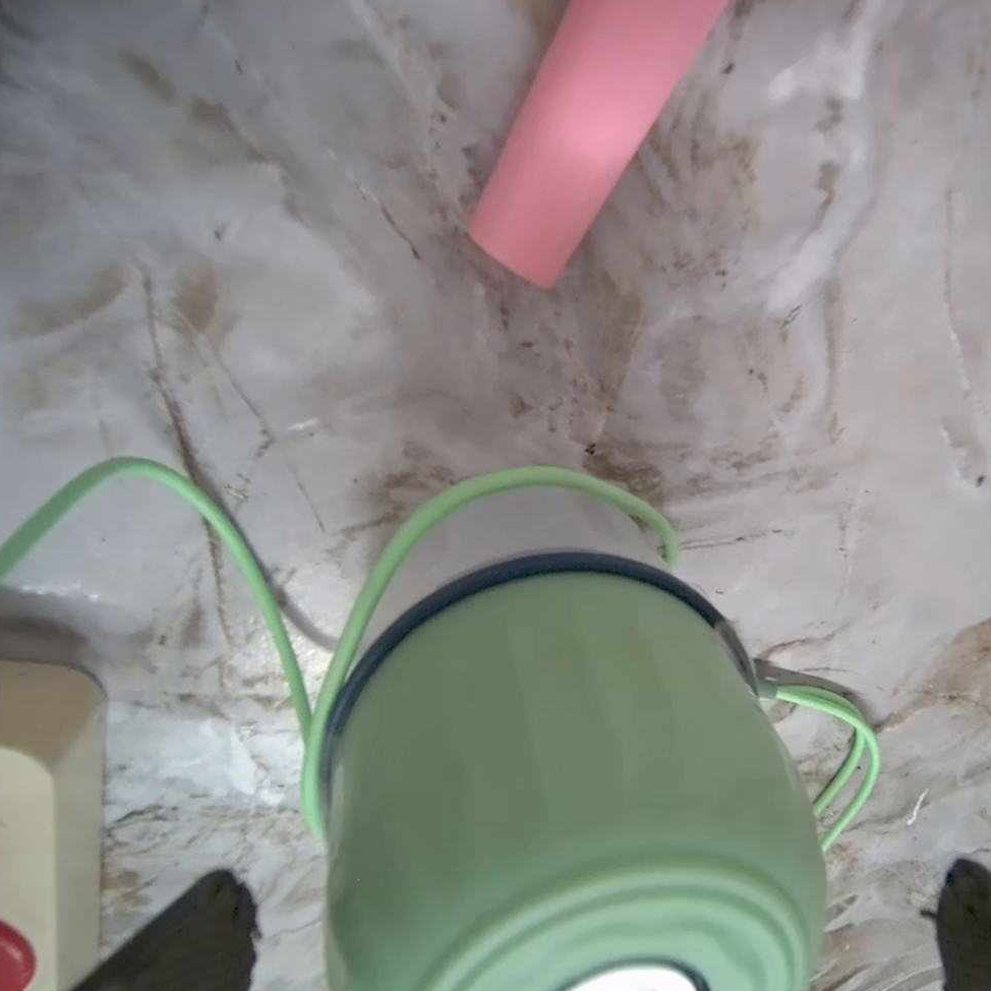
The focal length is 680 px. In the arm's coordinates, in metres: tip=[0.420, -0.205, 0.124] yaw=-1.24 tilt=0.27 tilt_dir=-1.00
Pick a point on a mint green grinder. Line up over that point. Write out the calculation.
Mint green grinder: pixel (572, 806)
Spot straight below the gripper: (594, 900)
Error right in the image ≈ -0.002 m
Error up in the image ≈ 0.016 m
Image right, in the arm's axes = (cos(yaw), sin(yaw)) = (cos(-1.24), sin(-1.24)) = (0.325, -0.946)
Image up, in the arm's axes = (-sin(yaw), cos(yaw)) = (0.946, 0.325)
Move = error right * image right + error up * image up = -0.002 * (0.325, -0.946) + 0.016 * (0.946, 0.325) = (0.014, 0.007) m
Target = tip + move = (0.420, -0.205) + (0.014, 0.007) = (0.434, -0.198) m
Distance to move = sqrt(0.014^2 + 0.007^2) = 0.016 m
Lined up already (within 0.02 m)? 0.016 < 0.02, so yes
